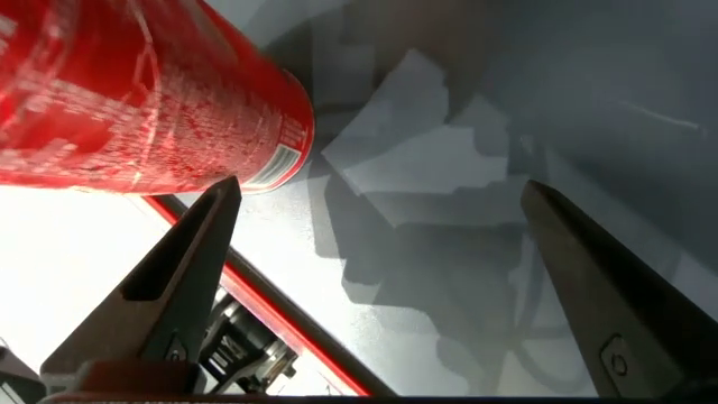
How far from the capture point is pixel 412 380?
18.9cm

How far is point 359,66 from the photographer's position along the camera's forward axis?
0.200 metres

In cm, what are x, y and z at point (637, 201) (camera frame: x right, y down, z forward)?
(13.6, 0.0, 18.3)

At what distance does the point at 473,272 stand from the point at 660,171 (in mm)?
104

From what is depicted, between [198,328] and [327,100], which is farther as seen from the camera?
[327,100]

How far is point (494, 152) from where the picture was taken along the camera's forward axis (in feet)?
0.627

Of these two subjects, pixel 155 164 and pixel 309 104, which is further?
pixel 309 104

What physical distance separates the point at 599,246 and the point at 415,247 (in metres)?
0.106

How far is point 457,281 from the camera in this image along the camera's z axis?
190 mm

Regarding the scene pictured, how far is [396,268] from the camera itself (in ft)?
0.634

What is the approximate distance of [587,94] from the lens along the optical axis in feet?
0.617

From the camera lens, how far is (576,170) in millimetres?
187

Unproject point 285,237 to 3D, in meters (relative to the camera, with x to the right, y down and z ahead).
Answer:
(-0.042, 0.019, 0.201)

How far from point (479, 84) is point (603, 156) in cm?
7.1

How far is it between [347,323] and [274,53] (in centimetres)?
15.3

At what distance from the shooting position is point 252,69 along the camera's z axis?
0.121m

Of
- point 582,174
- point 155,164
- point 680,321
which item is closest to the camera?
point 680,321

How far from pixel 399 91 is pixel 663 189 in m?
0.139

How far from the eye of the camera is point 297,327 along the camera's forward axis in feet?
0.651

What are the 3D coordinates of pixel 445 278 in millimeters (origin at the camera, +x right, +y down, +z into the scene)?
(43, 40, 190)

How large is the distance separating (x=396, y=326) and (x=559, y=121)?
13.4 centimetres

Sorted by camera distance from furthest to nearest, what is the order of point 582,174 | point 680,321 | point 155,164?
1. point 582,174
2. point 155,164
3. point 680,321
